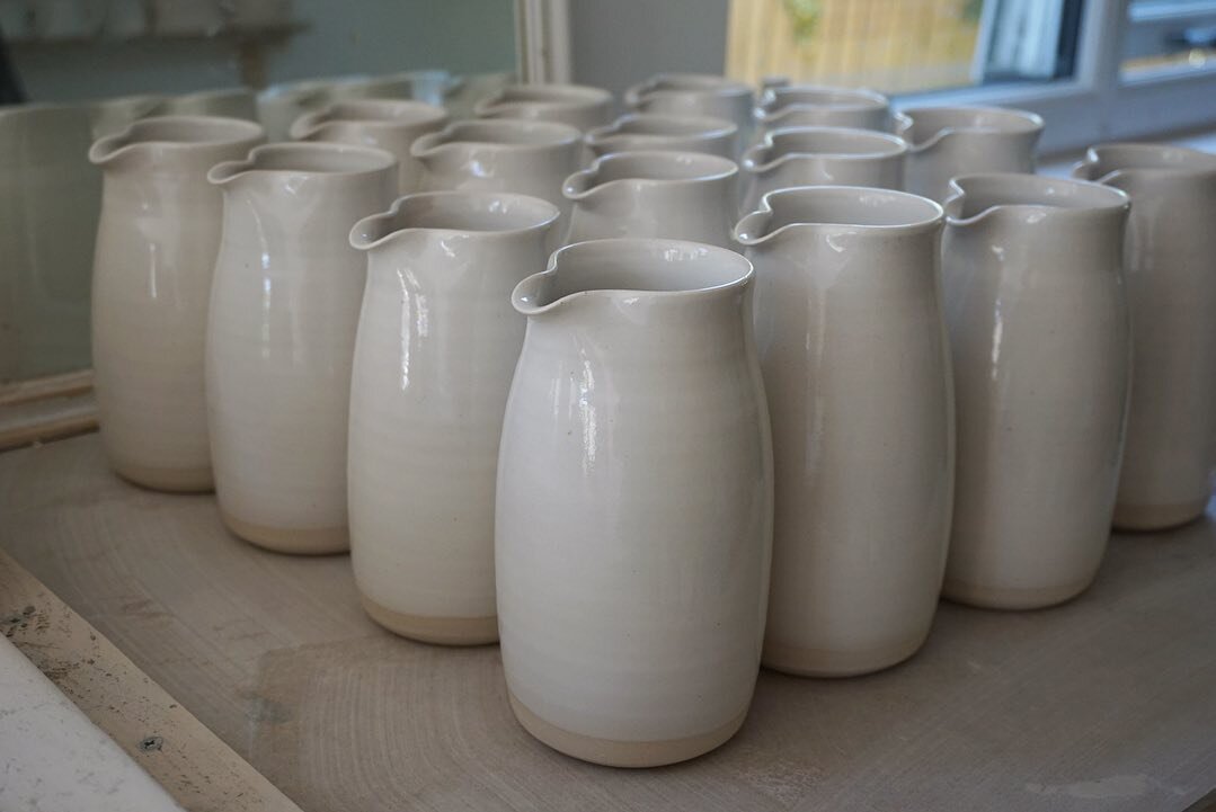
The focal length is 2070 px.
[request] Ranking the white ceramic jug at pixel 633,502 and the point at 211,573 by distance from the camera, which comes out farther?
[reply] point at 211,573
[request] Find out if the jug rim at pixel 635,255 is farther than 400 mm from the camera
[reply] Yes
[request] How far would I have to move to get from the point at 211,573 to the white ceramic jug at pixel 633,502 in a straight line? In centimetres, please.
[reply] 27.4
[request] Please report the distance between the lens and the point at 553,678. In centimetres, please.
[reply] 80.9
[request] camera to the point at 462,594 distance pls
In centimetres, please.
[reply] 88.2
